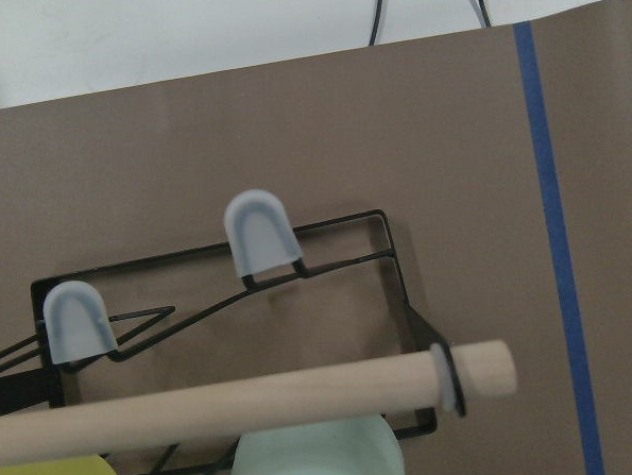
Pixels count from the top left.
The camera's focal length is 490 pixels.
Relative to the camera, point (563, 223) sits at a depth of 11.7 inches.
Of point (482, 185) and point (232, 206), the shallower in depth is point (232, 206).
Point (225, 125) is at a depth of 12.7 inches.
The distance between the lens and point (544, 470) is 11.3 inches.
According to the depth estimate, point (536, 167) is 11.8 inches from the camera.
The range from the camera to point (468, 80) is 12.2 inches.
